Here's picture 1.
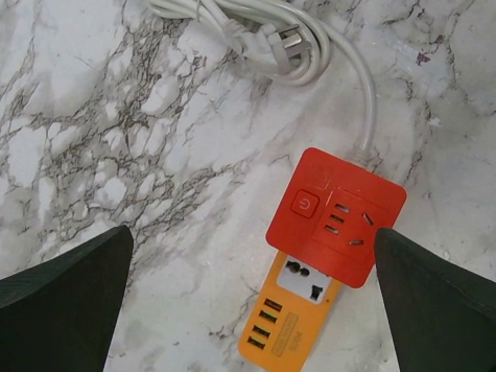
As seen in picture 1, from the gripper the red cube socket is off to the right.
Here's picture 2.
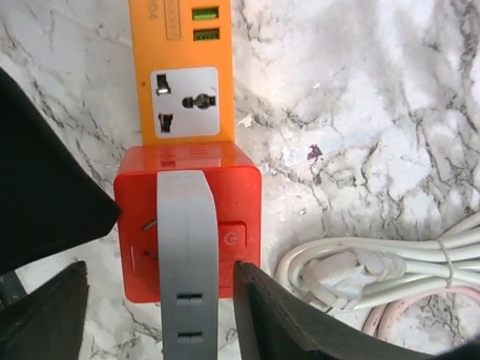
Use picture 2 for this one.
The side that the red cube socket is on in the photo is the left.
